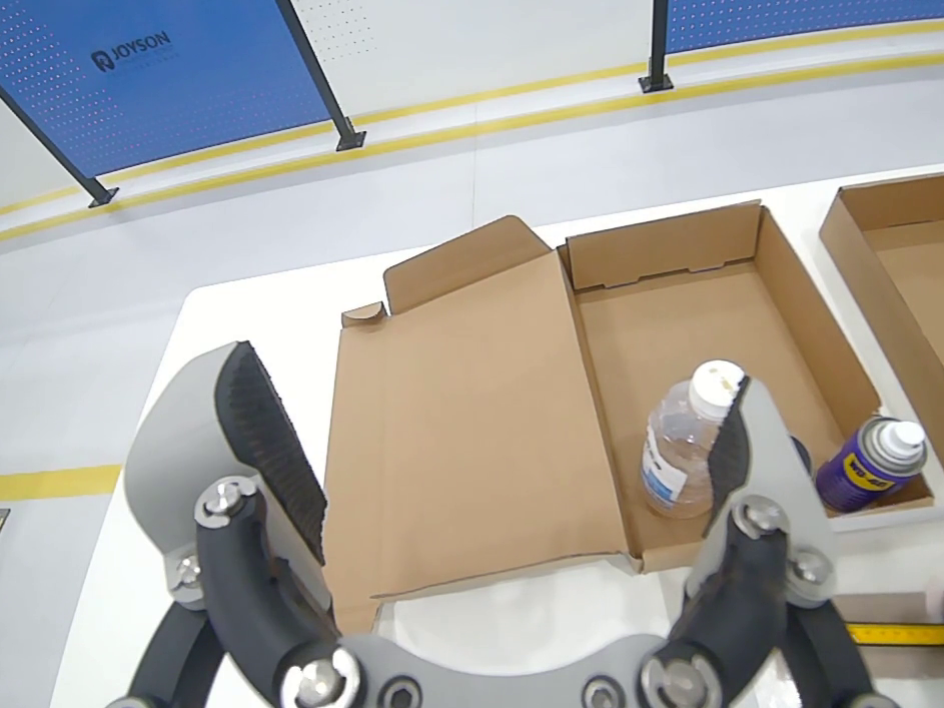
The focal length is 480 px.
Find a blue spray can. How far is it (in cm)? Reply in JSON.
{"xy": [872, 461], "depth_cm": 31.3}
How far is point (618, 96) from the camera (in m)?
2.180
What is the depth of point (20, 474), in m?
1.518
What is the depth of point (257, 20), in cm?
190.4
